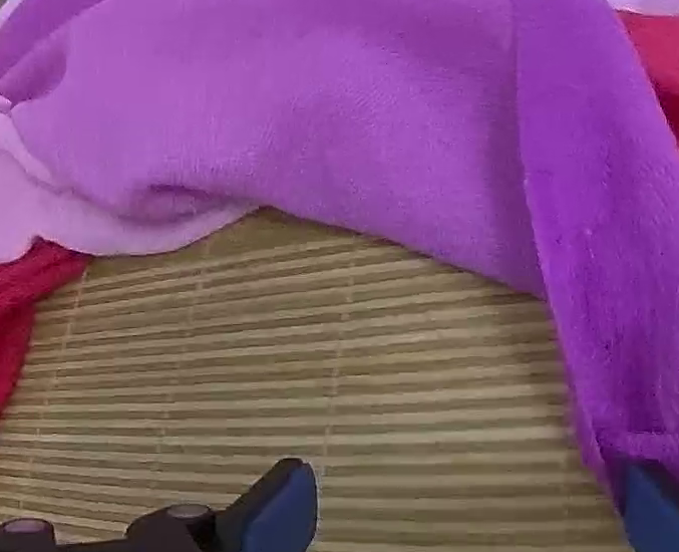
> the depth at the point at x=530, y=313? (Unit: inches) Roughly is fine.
8 in
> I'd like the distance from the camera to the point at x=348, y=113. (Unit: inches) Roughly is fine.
9 in
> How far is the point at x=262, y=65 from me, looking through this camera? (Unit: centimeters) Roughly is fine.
25 cm
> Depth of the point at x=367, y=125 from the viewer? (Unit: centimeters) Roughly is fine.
23 cm
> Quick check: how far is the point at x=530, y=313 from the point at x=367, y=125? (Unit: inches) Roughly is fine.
3 in
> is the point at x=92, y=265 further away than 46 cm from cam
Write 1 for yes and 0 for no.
0
